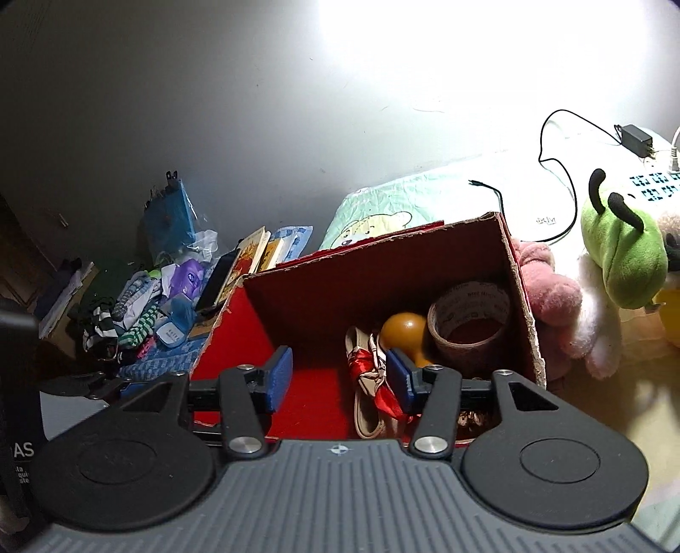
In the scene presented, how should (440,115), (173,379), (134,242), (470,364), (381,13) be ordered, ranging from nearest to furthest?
1. (173,379)
2. (470,364)
3. (381,13)
4. (440,115)
5. (134,242)

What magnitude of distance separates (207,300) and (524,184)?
644 millimetres

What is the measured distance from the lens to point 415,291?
324mm

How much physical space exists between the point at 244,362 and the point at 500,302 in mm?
284

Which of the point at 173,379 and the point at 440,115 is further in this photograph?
the point at 440,115

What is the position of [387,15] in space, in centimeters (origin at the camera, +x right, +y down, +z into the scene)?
(8.5, -48.5, 44.3)

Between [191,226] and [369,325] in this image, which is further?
[191,226]

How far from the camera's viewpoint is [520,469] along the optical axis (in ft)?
0.145

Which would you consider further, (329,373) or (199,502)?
(329,373)

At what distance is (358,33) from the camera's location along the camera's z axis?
1.583 ft

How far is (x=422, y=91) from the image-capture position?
1.763ft

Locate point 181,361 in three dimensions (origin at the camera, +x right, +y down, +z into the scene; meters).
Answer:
(-0.325, 0.176, 0.569)

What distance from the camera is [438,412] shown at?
0.070 meters

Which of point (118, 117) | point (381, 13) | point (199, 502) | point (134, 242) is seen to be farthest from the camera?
point (134, 242)

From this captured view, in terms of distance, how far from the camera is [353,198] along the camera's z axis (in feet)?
2.327

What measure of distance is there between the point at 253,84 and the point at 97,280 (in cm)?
65.5

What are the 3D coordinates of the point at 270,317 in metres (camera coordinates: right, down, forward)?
(-0.091, 0.055, 0.395)

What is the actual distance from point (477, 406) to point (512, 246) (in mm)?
162

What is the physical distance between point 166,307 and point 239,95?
1.815 ft

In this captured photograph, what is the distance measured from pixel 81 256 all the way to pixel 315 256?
1.718m

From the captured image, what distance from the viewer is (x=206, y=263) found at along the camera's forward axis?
0.852 metres

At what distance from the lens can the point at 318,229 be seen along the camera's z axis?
831mm

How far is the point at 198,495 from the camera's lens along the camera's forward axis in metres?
0.039
